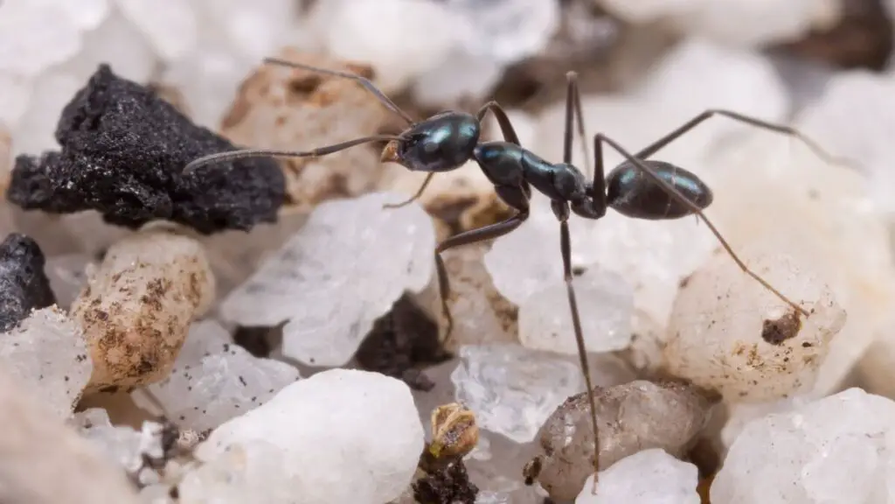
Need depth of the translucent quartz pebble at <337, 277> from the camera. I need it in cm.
Approx. 2.4 cm.
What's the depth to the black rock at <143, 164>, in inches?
Approx. 0.9 in.
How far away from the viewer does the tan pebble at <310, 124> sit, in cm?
Approx. 2.6 cm.
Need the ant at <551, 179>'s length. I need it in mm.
Approx. 12 mm.
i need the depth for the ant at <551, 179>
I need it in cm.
Approx. 2.6 cm.
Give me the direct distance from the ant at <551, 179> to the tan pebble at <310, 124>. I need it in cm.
Approx. 0.5 cm.
